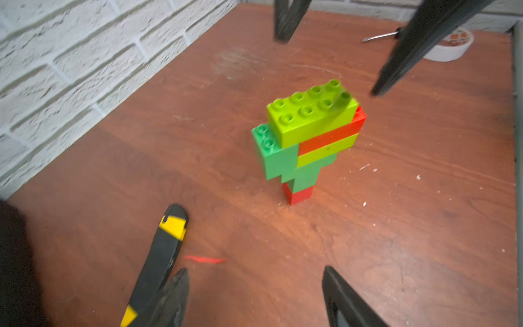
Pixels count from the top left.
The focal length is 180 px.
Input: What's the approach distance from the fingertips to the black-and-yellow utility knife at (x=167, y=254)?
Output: 10.3cm
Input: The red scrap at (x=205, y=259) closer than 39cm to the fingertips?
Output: yes
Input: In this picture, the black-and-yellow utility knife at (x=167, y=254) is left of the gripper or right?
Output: left
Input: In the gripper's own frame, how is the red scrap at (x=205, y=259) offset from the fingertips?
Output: 7.0cm left, 12.4cm down and 10.5cm forward
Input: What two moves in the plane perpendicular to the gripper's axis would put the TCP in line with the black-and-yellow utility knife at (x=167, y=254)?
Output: 11.8cm left and 11.3cm down
